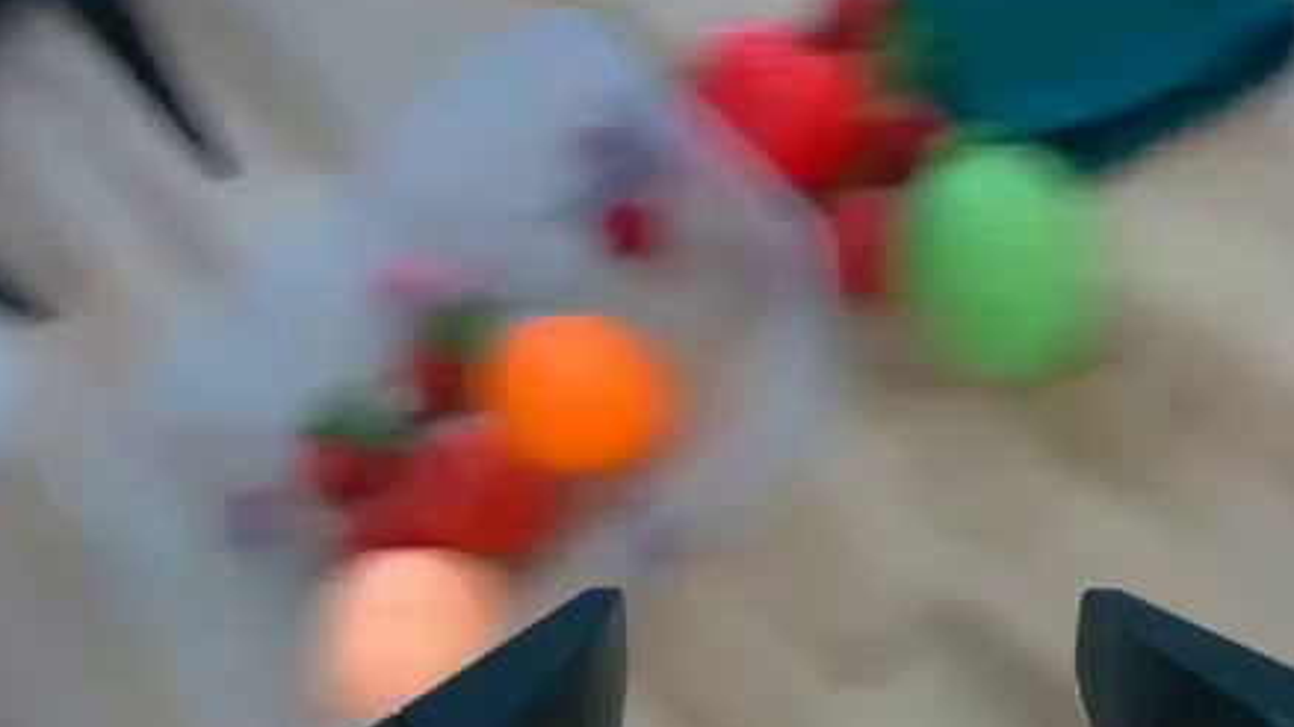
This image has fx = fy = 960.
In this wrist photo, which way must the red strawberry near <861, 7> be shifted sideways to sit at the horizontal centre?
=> left
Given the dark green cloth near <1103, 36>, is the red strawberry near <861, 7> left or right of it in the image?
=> left
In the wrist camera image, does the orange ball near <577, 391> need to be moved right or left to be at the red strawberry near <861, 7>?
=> right
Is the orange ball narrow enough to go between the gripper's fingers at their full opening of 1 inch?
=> no
